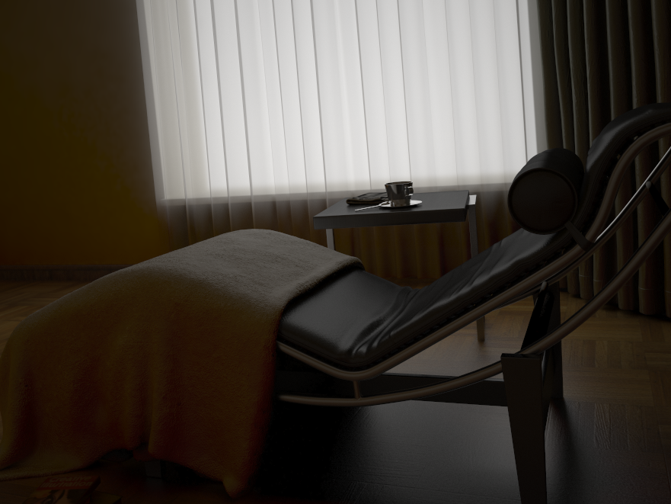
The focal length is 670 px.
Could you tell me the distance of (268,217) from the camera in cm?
355

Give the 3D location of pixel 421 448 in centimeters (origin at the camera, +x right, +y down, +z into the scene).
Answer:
(21, 48, 173)

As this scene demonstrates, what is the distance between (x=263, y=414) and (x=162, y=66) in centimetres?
260

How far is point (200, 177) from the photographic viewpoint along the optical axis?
3.66 metres

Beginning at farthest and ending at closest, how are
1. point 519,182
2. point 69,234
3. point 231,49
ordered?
point 69,234, point 231,49, point 519,182

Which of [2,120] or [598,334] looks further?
[2,120]

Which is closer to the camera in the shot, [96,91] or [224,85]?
[224,85]

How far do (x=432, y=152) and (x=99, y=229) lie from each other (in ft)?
7.00

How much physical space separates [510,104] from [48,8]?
2790 millimetres

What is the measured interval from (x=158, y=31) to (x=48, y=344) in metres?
2.31

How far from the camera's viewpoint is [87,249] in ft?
13.6

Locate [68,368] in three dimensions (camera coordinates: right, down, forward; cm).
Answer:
(-67, 29, 175)

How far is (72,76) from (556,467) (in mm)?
3492

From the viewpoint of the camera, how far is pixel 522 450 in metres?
1.35

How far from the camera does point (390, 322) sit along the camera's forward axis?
5.56 ft

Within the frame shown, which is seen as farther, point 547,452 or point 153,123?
point 153,123

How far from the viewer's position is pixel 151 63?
363 cm

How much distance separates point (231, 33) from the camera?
135 inches

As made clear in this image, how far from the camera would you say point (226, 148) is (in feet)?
11.6

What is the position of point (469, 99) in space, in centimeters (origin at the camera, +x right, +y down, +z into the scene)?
(62, -71, 307)

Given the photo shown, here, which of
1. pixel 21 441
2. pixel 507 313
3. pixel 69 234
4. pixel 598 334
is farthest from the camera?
pixel 69 234

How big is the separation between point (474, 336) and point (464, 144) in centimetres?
101

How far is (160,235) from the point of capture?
3839 millimetres
